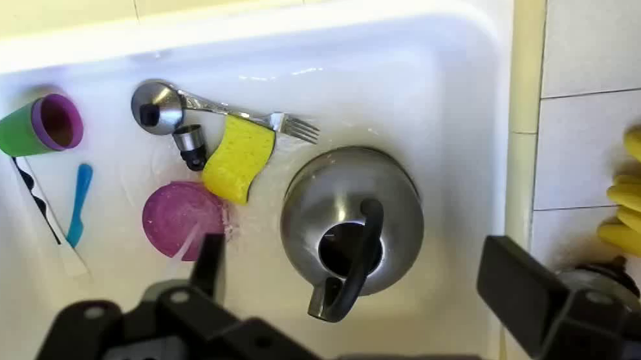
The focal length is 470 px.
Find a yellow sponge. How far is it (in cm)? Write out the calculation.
Position in the image: (239, 158)
Endpoints: (221, 197), (254, 123)
Size in the image = √((254 - 221)² + (197 - 123)²) = 81 px
Actual size ≈ 11.9 cm
Distance = focal length · actual size / size in the image = 470 · 11.9 / 81 = 69.0 cm
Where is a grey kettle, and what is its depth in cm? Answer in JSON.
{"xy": [353, 220], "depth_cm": 55.0}
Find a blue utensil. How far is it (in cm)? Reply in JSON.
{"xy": [79, 204], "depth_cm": 74.2}
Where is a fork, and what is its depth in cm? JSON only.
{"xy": [292, 125], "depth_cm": 63.5}
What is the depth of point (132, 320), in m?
0.113
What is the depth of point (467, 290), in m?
0.648
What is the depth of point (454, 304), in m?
0.656
